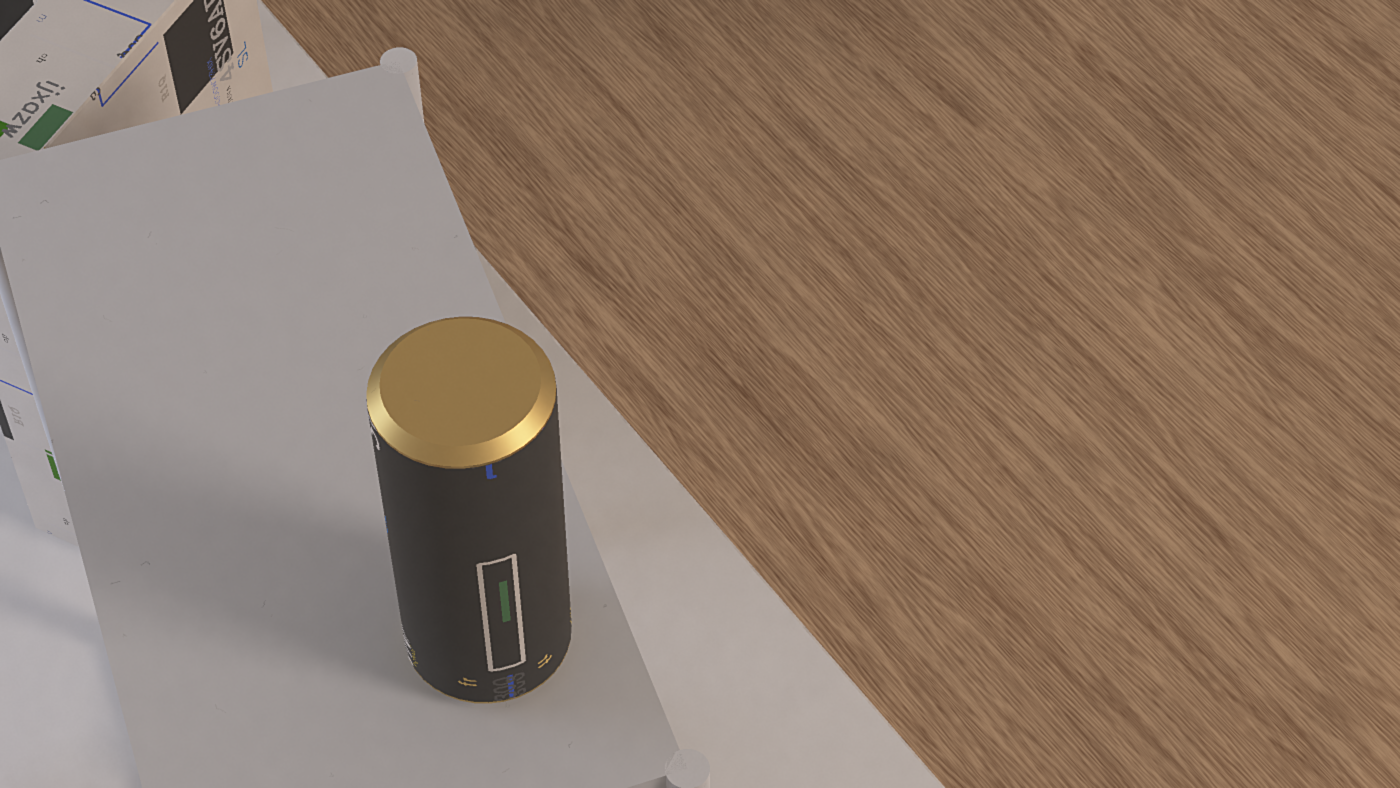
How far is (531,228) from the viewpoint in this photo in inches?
86.54

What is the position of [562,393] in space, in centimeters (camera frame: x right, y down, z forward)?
(-6.9, 0.0, 130.9)

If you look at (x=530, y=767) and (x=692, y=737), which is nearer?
(x=530, y=767)

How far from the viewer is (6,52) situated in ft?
3.522

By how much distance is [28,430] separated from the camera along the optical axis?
1.182 meters

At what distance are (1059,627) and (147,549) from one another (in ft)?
3.944

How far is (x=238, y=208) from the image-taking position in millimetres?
942

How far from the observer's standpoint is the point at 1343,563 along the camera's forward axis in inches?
78.56

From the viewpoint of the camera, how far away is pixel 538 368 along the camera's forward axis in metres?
0.728

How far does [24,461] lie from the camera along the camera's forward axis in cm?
120.8

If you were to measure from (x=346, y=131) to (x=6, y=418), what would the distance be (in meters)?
0.305

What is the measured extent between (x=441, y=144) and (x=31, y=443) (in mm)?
1096

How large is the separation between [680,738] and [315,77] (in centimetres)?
46.5

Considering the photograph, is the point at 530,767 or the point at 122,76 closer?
the point at 530,767

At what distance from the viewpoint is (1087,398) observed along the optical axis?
209.1 centimetres

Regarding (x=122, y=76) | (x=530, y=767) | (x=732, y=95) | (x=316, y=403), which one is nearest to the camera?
(x=530, y=767)

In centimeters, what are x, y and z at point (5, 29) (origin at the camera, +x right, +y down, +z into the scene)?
(-35.1, -18.4, 131.5)

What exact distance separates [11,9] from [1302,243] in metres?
1.231

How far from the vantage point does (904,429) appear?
207.1 centimetres

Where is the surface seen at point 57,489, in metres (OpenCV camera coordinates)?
(-0.299, 0.045, 1.214)

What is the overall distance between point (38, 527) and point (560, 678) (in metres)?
0.513

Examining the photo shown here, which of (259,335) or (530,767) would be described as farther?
(259,335)

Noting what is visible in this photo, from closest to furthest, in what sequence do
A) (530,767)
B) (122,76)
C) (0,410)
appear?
(530,767) → (122,76) → (0,410)
